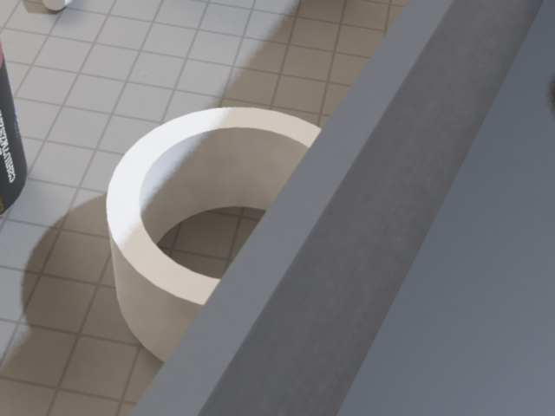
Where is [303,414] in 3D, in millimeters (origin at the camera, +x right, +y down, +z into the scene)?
(7, 57, 254)

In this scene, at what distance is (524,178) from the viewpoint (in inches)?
16.37

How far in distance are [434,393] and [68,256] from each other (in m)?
0.156

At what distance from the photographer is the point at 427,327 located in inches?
14.13

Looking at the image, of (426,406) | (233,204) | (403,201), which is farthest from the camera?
(233,204)

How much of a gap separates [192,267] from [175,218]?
2.4 cm

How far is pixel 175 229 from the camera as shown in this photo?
1.272 feet

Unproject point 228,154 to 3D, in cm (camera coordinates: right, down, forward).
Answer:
(-2.0, -2.2, 37.3)

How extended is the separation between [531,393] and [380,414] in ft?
0.193

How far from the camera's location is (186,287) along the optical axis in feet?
1.015

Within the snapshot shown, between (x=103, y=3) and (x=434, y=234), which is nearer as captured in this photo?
(x=434, y=234)

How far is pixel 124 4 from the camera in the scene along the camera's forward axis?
486mm

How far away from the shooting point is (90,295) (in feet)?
1.189

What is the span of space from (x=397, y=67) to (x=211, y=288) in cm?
13.2

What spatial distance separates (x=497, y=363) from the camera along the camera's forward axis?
0.350 m

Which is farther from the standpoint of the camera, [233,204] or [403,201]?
[233,204]

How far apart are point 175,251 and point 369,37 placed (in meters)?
0.174

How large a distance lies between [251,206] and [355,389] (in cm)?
9.9

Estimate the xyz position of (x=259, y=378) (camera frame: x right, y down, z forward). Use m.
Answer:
(-0.003, 0.033, 0.178)

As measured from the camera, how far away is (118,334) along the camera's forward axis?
0.352 metres

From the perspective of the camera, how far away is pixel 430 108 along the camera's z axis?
10.05 inches

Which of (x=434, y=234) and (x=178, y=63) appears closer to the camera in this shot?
(x=434, y=234)

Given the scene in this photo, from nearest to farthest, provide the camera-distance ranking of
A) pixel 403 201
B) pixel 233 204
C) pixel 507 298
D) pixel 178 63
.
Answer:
1. pixel 403 201
2. pixel 507 298
3. pixel 233 204
4. pixel 178 63
